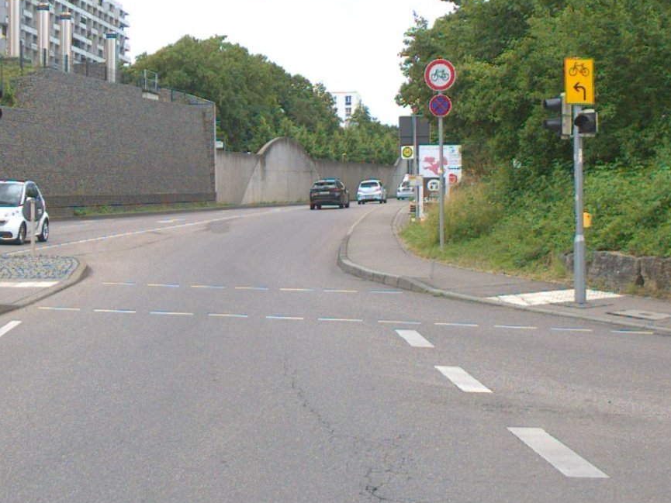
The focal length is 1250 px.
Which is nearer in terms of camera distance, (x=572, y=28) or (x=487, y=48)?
(x=572, y=28)

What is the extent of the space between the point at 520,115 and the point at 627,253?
7684 mm

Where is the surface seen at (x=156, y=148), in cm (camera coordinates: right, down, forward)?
(-961, -527, 6658)

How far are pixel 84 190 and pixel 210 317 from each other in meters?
42.7

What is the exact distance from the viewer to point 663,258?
18.4 m

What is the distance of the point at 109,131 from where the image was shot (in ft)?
197

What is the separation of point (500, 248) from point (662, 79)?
4.01 m

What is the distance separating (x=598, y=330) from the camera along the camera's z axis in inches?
597

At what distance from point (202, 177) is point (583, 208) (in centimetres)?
5328

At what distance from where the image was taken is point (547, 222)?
73.8 ft

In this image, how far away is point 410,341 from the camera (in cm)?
1314

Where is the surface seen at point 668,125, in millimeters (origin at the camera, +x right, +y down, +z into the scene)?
(6010, -2209, 23471)

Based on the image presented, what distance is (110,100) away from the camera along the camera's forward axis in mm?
60996

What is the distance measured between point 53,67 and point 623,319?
1663 inches

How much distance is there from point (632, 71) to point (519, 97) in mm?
3301

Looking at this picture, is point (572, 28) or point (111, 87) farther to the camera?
point (111, 87)

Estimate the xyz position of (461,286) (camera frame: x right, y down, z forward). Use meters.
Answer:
(1.89, 0.50, 19.45)

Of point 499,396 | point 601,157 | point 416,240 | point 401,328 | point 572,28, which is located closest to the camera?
point 499,396

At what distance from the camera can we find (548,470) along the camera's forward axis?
23.9 ft

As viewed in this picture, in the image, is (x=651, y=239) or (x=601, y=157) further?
(x=601, y=157)

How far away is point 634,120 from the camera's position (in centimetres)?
2305

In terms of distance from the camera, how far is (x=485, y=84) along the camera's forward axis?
26849 mm

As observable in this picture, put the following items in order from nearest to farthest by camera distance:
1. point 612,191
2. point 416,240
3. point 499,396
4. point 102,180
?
point 499,396 → point 612,191 → point 416,240 → point 102,180
